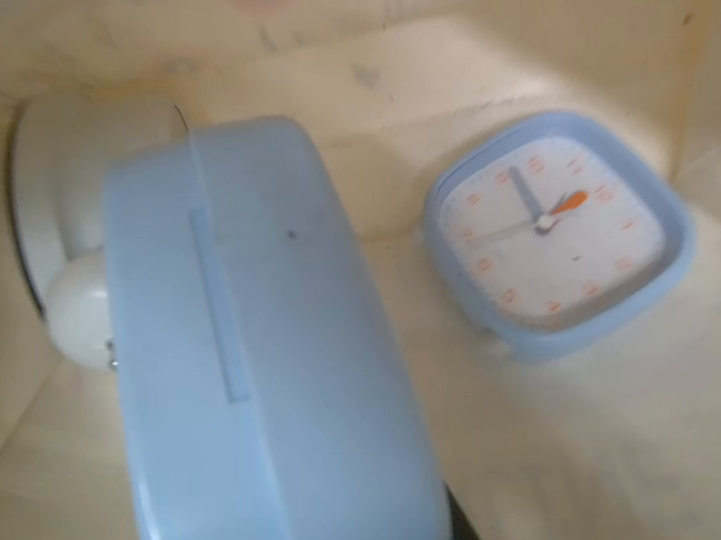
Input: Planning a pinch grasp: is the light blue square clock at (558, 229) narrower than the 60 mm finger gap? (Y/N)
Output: N.
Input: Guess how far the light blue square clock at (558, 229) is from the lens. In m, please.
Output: 0.203 m.
